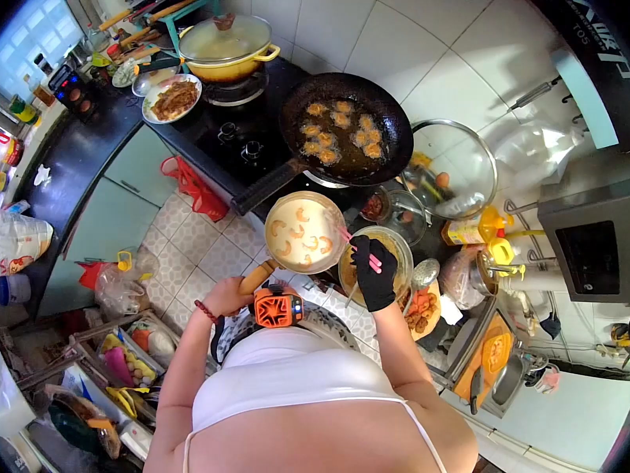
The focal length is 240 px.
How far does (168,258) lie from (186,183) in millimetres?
569

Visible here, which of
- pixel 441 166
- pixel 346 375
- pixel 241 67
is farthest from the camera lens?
pixel 441 166

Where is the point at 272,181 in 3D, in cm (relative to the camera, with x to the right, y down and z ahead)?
(-7.1, -9.4, 40.3)

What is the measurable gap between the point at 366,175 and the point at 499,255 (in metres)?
0.535

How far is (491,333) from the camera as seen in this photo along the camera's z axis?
768 millimetres

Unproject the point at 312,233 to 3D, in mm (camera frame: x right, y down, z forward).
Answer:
(-7, -8, 582)

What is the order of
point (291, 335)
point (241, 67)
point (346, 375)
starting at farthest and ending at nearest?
point (241, 67) > point (291, 335) > point (346, 375)

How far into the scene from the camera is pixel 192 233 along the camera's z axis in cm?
132.2

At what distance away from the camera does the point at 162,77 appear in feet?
2.041

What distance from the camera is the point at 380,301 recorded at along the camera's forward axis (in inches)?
16.11

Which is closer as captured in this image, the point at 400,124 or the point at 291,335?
the point at 291,335

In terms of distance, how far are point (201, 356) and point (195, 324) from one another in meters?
0.060

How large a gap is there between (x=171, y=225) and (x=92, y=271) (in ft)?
1.982

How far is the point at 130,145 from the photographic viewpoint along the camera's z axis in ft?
2.312

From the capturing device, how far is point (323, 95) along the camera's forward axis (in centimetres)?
55.7

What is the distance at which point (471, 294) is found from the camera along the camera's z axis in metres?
0.639

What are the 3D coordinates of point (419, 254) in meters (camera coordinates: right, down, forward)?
(0.364, 0.060, 0.784)

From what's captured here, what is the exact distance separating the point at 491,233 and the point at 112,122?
58.85 inches

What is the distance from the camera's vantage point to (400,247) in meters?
0.657

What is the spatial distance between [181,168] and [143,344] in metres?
0.877

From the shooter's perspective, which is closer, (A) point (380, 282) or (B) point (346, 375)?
(B) point (346, 375)

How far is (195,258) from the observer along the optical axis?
130.2cm

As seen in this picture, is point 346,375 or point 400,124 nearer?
point 346,375
